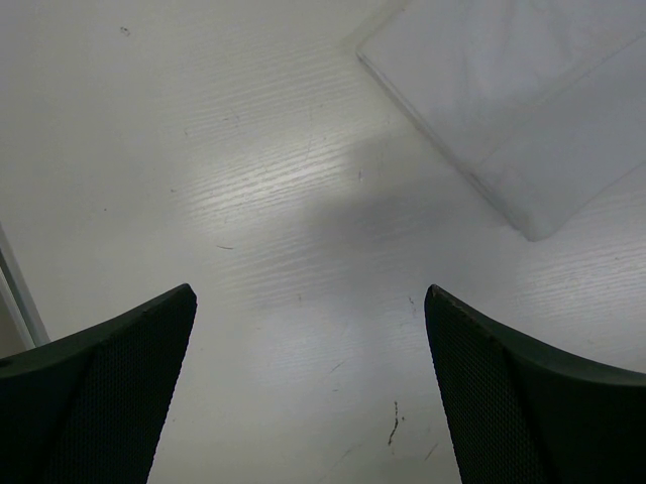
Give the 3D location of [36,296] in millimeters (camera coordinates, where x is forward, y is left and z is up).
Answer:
(327, 239, -43)

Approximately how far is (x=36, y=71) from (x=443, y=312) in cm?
33.4

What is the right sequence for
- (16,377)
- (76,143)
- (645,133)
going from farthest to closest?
1. (76,143)
2. (645,133)
3. (16,377)

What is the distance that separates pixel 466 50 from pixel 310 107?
0.110m

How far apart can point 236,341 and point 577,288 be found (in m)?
0.259

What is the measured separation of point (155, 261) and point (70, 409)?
24.9 centimetres

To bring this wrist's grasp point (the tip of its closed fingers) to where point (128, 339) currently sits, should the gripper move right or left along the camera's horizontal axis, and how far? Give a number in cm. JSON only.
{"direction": "left", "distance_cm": 4.3}

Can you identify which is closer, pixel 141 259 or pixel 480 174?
pixel 480 174

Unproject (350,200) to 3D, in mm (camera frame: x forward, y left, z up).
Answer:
(286, -20, 33)

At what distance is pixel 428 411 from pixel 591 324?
13.8 cm

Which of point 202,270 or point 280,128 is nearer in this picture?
point 280,128

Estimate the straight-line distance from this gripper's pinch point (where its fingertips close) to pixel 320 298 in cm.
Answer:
15.6

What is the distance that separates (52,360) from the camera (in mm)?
78

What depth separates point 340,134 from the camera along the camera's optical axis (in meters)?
0.278

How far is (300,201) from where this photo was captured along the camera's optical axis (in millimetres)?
290

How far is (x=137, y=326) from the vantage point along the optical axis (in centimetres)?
10.4

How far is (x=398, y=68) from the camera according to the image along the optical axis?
265 millimetres

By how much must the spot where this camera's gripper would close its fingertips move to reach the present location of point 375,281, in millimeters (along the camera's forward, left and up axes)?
(147, -46, -10)

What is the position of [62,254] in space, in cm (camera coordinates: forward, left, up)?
(31.7, 21.1, -0.7)

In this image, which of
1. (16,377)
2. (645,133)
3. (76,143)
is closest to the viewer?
(16,377)

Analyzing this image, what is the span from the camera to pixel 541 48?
254 millimetres

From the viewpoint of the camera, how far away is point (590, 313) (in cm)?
28.6

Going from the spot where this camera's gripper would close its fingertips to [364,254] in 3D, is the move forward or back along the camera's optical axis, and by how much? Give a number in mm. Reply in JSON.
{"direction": "forward", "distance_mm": 144}

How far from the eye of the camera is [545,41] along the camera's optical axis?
252 mm

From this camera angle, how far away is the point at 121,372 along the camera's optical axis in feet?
0.312

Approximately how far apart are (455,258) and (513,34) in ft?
0.500

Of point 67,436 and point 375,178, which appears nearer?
point 67,436
